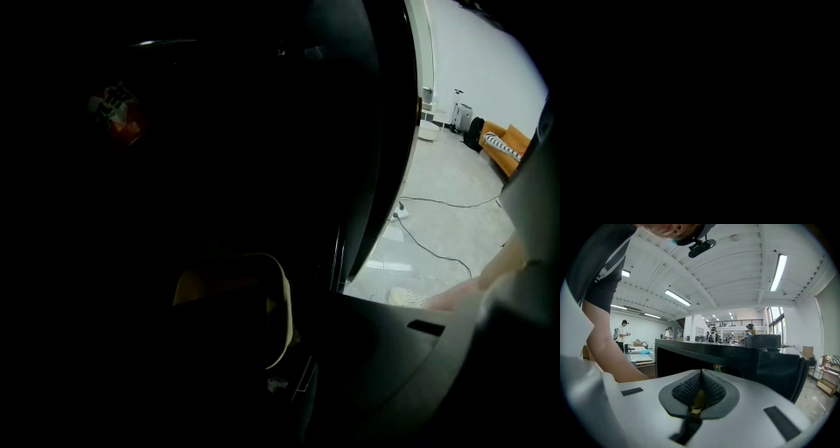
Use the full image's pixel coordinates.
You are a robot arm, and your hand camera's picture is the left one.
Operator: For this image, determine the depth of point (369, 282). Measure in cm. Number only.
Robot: 74.0
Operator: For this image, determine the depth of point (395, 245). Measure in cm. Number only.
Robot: 79.7
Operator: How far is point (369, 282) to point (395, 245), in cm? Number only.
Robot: 34.7
